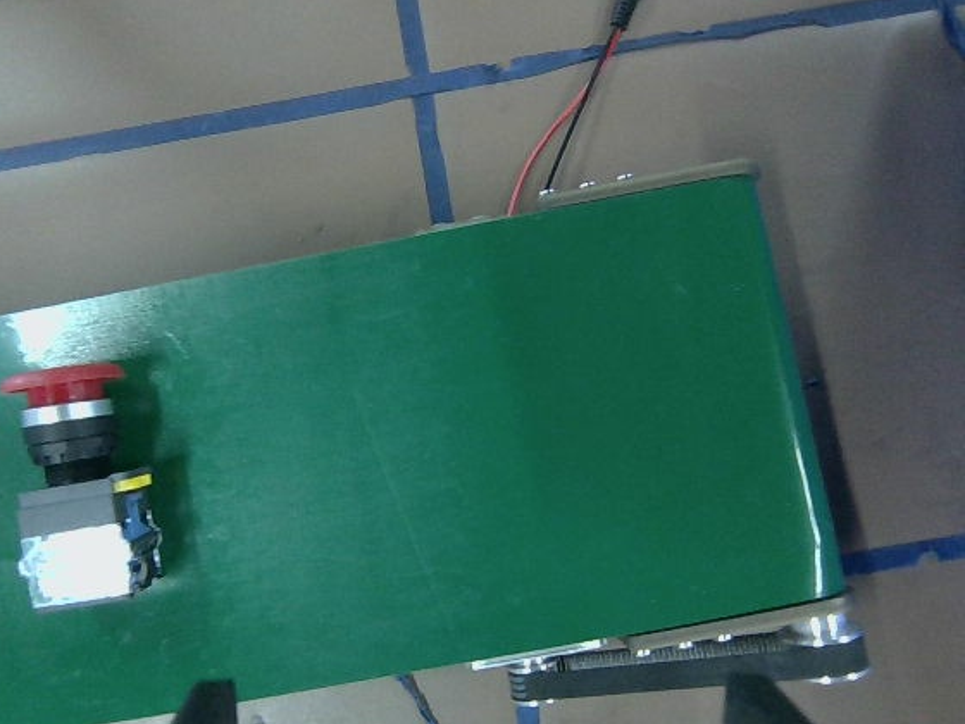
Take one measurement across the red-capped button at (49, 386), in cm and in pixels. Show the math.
Physical size ~ 3.9 cm
Edge pixels: (8, 392), (122, 377)
Apparent size = sqrt((122 - 8)**2 + (392 - 377)**2) = 115 px
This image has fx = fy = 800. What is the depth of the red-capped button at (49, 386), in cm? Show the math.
Distance from the camera = focal length * physical size / apparent size = 800 * 3.9 / 115 = 27.1 cm
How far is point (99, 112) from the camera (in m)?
0.369
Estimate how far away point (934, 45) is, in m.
0.355
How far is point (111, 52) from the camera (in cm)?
37.0
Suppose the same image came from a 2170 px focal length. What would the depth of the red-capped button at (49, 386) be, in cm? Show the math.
Distance from the camera = focal length * physical size / apparent size = 2170 * 3.9 / 115 = 73.6 cm
